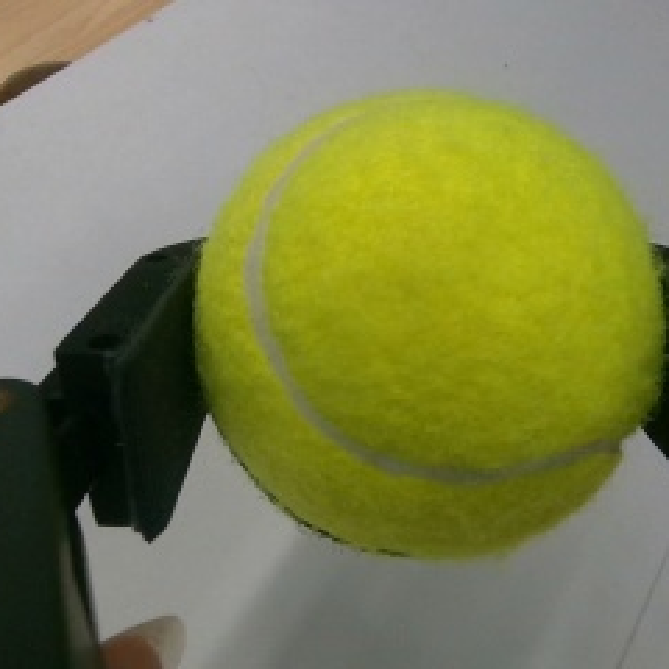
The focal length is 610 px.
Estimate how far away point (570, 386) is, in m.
0.079
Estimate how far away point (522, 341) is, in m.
0.078
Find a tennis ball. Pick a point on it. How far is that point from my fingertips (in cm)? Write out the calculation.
Where the fingertips would meet: at (402, 308), depth: about 10.8 cm
Tennis ball: at (427, 321), depth: about 7.7 cm
Forward = object depth - fingertip depth = 7.7 - 10.8 = -3.1 cm
Right of the fingertips: about 0.2 cm
Down from the fingertips: about 0.3 cm
Distance = sqrt(forward^2 + right^2 + down^2) = sqrt((-3.1)^2 + 0.2^2 + 0.3^2) = 3.1 cm
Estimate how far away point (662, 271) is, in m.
0.098
